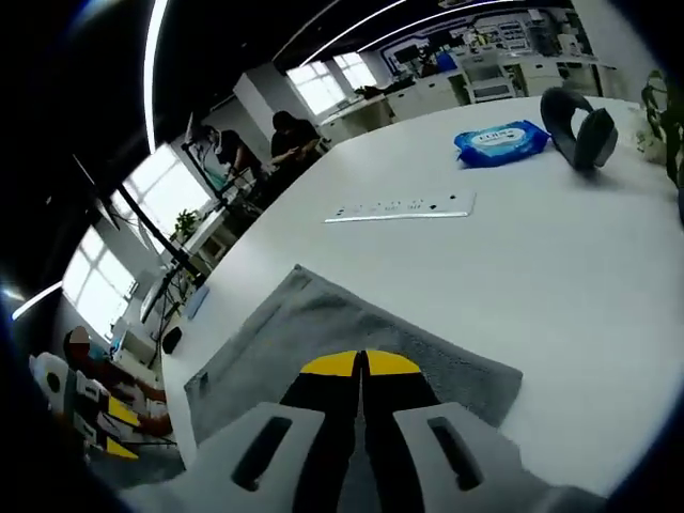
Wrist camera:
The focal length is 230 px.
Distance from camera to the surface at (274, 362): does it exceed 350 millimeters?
no

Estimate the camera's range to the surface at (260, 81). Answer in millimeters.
approximately 3171 millimeters

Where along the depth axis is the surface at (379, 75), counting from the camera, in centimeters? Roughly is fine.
approximately 535 centimeters

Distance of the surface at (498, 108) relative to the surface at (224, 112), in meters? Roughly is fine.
approximately 5.04 meters

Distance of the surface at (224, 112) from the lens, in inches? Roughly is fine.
approximately 139 inches

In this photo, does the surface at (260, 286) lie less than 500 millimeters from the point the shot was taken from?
yes

